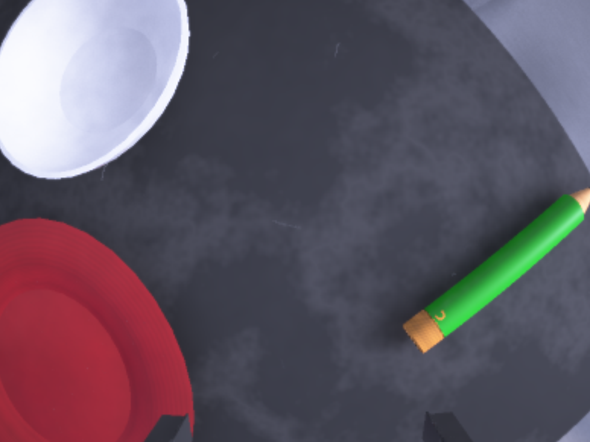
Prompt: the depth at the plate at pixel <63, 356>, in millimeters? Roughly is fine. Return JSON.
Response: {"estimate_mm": 199}

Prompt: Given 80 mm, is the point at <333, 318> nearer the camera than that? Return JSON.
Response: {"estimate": false}

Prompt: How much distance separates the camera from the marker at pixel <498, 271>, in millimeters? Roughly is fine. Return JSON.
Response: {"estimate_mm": 176}

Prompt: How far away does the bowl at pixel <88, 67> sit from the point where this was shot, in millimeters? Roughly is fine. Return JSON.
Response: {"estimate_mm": 197}

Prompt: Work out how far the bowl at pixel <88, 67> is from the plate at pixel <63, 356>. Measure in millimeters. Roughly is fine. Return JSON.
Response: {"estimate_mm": 177}

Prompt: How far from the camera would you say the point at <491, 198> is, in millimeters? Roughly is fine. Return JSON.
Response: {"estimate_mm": 193}

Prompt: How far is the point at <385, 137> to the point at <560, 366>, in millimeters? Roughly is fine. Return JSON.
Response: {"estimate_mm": 181}

